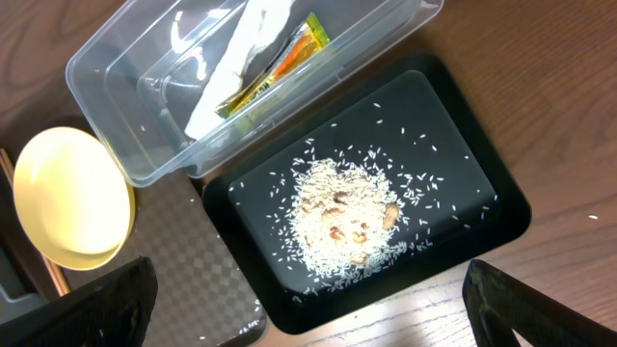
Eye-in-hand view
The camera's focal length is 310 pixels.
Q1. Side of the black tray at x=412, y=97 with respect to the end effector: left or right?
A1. Right.

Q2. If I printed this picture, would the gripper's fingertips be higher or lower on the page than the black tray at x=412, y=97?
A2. Lower.

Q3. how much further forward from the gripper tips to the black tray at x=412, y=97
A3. 24 cm.

